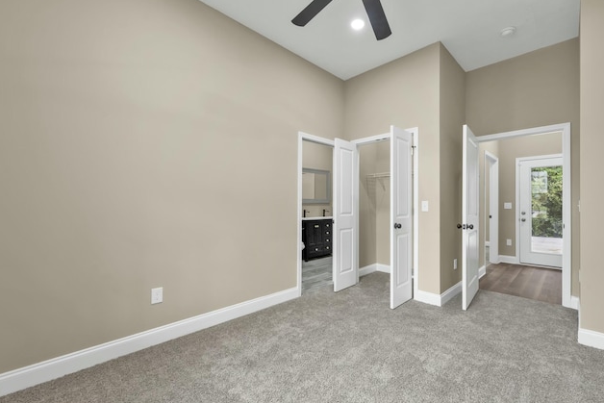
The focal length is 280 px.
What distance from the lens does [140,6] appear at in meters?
2.26

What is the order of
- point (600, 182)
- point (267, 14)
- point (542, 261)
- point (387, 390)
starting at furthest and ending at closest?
1. point (542, 261)
2. point (267, 14)
3. point (600, 182)
4. point (387, 390)

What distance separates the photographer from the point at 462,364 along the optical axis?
2.02 metres

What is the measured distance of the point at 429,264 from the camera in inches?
131

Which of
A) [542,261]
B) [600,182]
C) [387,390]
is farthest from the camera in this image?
[542,261]

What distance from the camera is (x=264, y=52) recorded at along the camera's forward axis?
3163mm

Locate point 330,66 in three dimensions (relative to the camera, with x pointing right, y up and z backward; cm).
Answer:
(39, 186, -387)

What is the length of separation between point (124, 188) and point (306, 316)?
2039 mm

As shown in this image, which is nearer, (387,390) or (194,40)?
(387,390)

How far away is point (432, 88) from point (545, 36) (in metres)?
1.30

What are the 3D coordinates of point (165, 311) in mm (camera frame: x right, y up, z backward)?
(-1158, -932, -2393)

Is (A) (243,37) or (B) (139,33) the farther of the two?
(A) (243,37)

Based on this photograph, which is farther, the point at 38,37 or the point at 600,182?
the point at 600,182

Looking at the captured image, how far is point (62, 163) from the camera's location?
1909 mm

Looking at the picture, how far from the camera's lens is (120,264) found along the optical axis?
2.15m

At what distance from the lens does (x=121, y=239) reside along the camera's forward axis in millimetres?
2153

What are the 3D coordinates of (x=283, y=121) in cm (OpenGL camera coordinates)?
(-22, 95, -333)

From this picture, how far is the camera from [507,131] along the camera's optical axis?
3583 mm

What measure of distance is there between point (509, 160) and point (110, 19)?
6.62m

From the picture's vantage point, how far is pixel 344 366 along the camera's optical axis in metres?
1.99

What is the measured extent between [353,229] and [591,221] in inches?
94.4

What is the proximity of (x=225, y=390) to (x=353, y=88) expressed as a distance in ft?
13.0

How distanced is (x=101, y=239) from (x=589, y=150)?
12.7 ft
